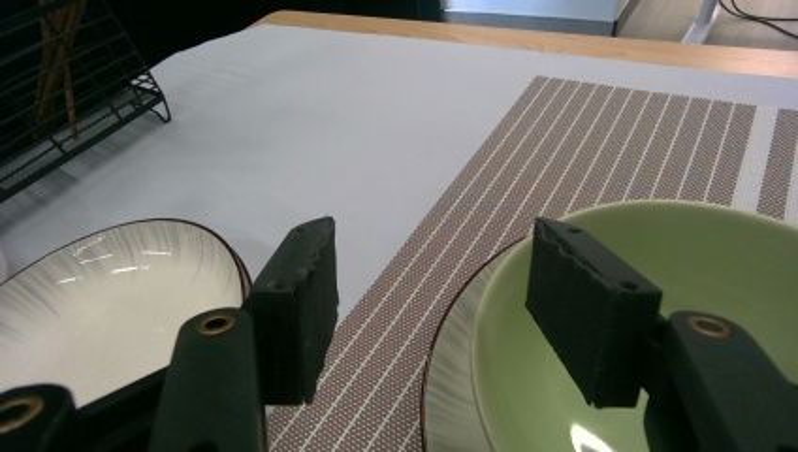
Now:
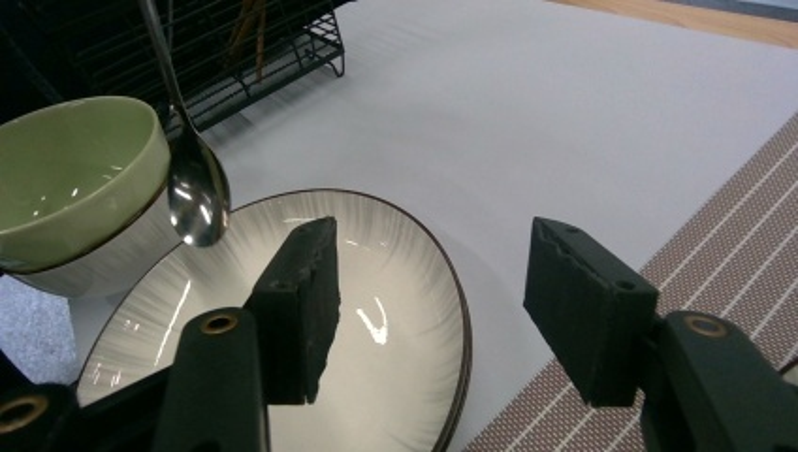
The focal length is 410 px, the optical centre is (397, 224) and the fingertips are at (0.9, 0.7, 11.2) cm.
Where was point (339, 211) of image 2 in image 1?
[149, 238]
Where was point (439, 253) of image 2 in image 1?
[233, 261]
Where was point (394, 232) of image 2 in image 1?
[198, 248]
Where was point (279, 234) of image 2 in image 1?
[93, 271]
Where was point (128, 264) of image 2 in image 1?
out of view
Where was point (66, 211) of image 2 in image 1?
out of view
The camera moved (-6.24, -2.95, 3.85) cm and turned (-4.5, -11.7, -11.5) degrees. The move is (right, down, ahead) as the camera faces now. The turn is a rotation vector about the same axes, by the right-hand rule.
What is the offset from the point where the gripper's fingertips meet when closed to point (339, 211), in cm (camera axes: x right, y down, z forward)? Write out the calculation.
In image 1: (149, 238)
Lens distortion: small
Corrected for the turn = (149, 238) rotated by (4.5, 11.7, 11.5) degrees = (256, 169)
Parallax in x = 256 - 339 = -83 px
Pixels from centre = 256 - 397 = -141 px
Depth = (focal length * move right - pixels from centre * move ahead) / parallax = (410 * (-6.24) - (-141) * 3.85) / (-83) = (-2558.4 - (-542.85)) / (-83) = -2015.55 / (-83) = 24.3 cm
Right of the camera = (x - centre x) * depth / focal length = (339 - 397) * 24.3 / 410 = -3.4 cm
Down from the camera = (y - centre y) * depth / focal length = (211 - 224) * 24.3 / 410 = -0.8 cm
From the fingertips = (right, down, depth) - fingertips = (-3.4, -0.8, 24.3) - (0.9, 0.7, 11.2) = (-4.3, -1.5, 13.1) cm
Between the fingers? no
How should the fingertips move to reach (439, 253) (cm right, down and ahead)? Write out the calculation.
In image 1: (233, 261)
Lens distortion: small
Corrected for the turn = (233, 261) rotated by (4.5, 11.7, 11.5) degrees = (323, 204)
Parallax in x = 323 - 439 = -116 px
Pixels from centre = 323 - 397 = -74 px
Depth = (focal length * move right - pixels from centre * move ahead) / parallax = (410 * (-6.24) - (-74) * 3.85) / (-116) = (-2558.4 - (-284.9)) / (-116) = -2273.5 / (-116) = 19.6 cm
Right of the camera = (x - centre x) * depth / focal length = (439 - 397) * 19.6 / 410 = 2.0 cm
Down from the camera = (y - centre y) * depth / focal length = (253 - 224) * 19.6 / 410 = 1.4 cm
From the fingertips = (right, down, depth) - fingertips = (2.0, 1.4, 19.6) - (0.9, 0.7, 11.2) = (1.1, 0.7, 8.4) cm
Between the fingers? no
